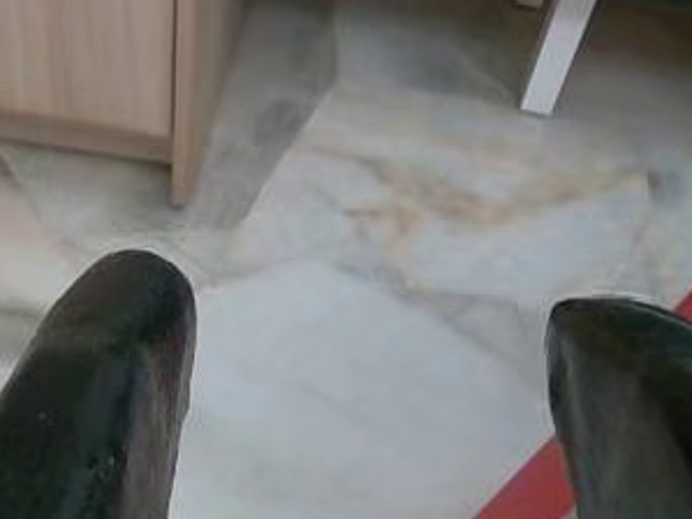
Query: Between the spot at x=577, y=72 and the spot at x=116, y=341, which is nearer the lens? Answer in JSON.
Result: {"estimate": "spot at x=116, y=341"}
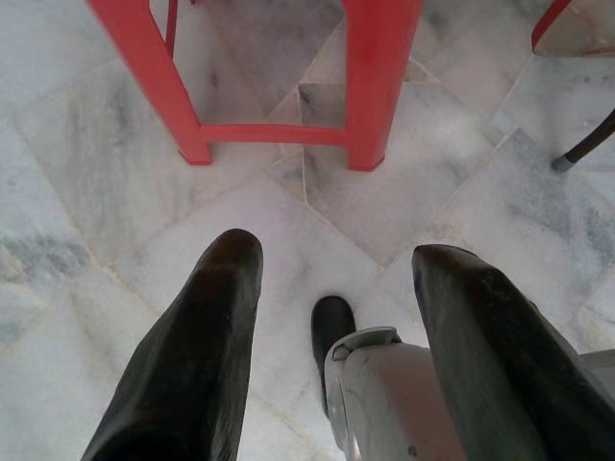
Query: Between the spot at x=241, y=206 and the spot at x=452, y=411, which is nearer the lens? Answer in JSON.
Result: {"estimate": "spot at x=452, y=411"}
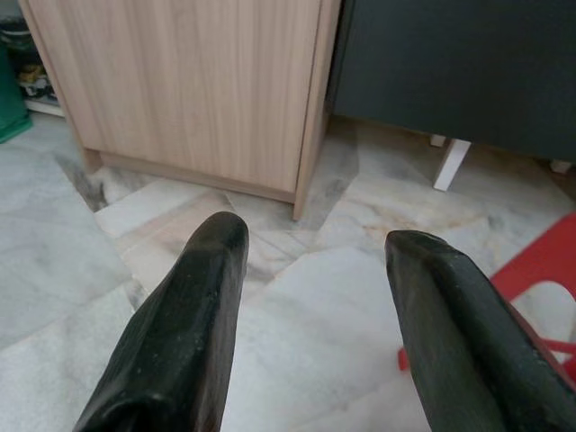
Query: Between the spot at x=322, y=179 and the spot at x=218, y=58, which is nearer the lens? Answer in JSON.
Result: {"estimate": "spot at x=218, y=58"}
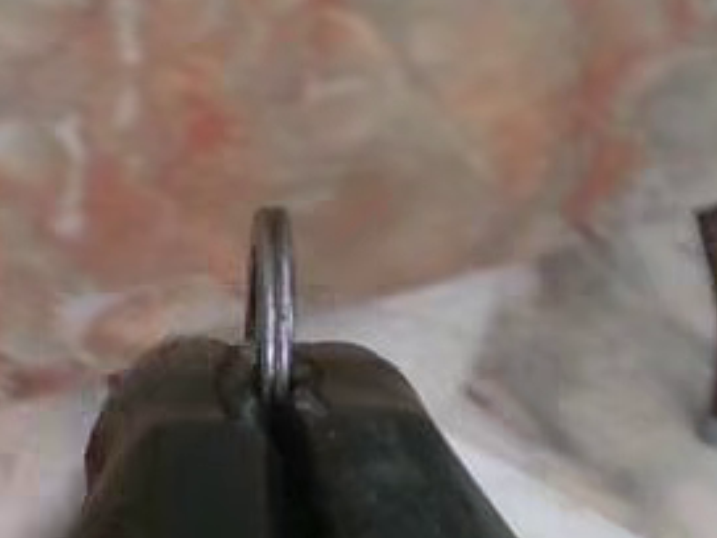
Query: Between the spot at x=662, y=449 and the spot at x=209, y=119, which is nearer the lens? Answer in JSON.
Result: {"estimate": "spot at x=209, y=119"}
